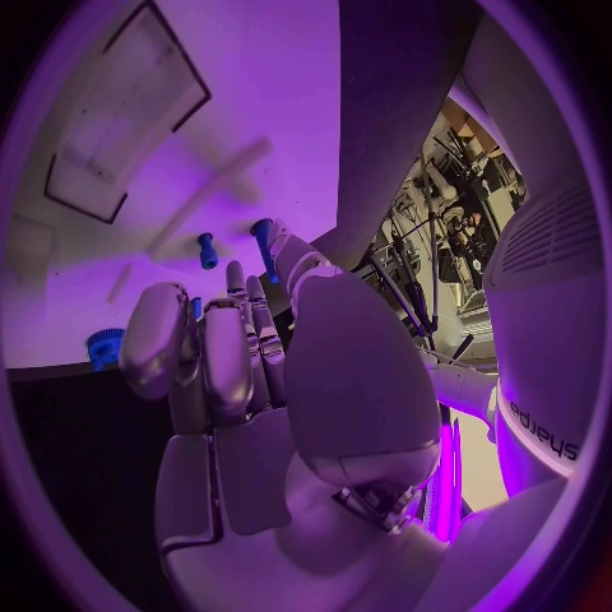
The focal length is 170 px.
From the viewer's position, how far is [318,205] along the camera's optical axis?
174 mm

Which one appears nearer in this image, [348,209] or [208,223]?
[208,223]

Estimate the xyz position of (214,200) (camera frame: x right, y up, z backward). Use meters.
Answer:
(-0.057, 0.056, -0.097)

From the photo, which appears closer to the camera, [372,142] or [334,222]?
[372,142]

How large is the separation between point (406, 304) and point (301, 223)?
562 mm

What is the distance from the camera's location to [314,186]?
5.68 inches

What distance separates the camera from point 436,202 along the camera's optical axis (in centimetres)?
181.4

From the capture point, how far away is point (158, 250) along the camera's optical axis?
0.100 m

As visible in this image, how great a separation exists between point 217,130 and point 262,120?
0.025m

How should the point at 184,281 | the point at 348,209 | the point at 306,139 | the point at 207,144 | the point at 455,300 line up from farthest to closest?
the point at 455,300, the point at 348,209, the point at 184,281, the point at 306,139, the point at 207,144

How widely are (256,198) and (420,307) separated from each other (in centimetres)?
69.2

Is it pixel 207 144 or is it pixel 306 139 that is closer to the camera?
pixel 207 144

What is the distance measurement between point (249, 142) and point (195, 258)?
0.093m

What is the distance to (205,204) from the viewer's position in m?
0.095

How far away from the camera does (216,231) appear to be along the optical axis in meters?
0.121

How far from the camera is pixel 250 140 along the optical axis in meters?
0.079

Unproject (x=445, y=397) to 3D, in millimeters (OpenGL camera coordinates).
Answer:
(380, -193, -332)

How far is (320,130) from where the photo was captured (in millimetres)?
94

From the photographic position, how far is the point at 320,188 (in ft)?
0.492

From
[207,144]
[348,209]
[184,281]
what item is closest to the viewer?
[207,144]

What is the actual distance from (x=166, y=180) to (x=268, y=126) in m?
0.062

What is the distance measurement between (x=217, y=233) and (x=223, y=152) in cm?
5.9

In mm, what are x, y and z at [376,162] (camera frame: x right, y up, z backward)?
(84, 128, -155)
